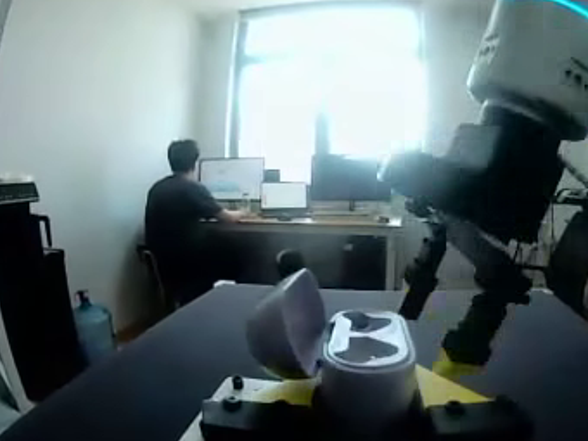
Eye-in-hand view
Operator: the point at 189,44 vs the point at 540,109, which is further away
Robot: point at 189,44
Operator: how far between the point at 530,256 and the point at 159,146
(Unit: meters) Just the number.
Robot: 2.85
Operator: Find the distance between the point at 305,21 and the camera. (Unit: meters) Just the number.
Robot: 2.91
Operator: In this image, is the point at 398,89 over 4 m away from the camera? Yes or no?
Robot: no
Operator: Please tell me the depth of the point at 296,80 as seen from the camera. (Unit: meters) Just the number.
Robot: 2.99
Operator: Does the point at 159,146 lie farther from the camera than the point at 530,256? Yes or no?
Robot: yes
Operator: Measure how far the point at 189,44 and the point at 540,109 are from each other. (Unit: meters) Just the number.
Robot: 3.32
